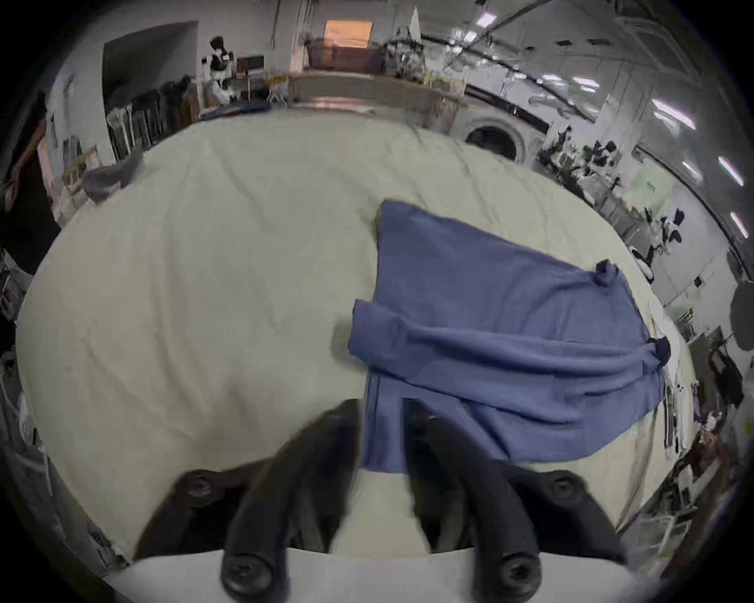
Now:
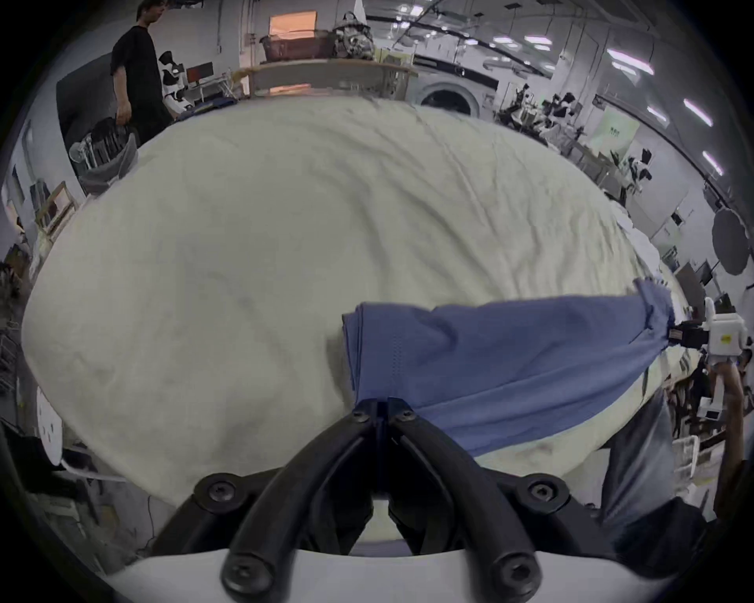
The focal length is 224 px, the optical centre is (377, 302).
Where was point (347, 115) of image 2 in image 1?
[379, 157]
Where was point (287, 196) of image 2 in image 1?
[266, 326]
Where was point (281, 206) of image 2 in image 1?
[256, 346]
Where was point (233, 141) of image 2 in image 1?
[234, 181]
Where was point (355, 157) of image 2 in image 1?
[372, 250]
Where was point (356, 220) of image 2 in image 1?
[347, 394]
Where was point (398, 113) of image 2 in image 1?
[441, 160]
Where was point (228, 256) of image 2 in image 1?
[194, 414]
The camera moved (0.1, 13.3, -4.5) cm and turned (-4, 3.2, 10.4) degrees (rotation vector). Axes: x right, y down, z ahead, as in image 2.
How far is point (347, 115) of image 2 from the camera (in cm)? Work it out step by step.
In image 1: (379, 157)
Lens distortion: too large to triangulate
Depth ≈ 39.3 cm
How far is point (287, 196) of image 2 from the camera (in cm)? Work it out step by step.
In image 1: (266, 326)
Lens distortion: too large to triangulate
Depth ≈ 20.2 cm
